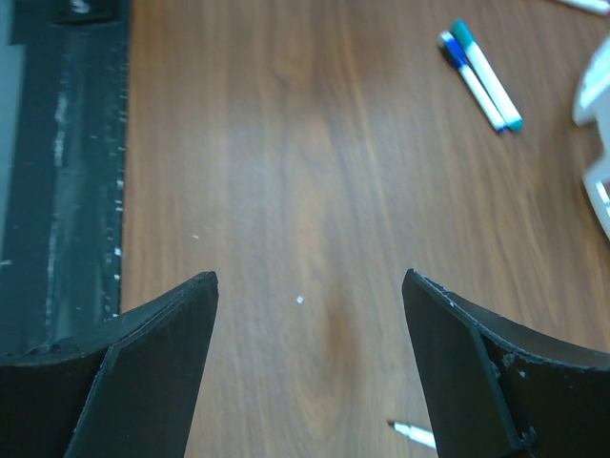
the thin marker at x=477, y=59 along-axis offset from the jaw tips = 27.2 cm
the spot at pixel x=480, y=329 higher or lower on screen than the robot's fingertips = lower
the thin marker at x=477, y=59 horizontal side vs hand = right
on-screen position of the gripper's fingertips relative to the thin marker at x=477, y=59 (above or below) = below
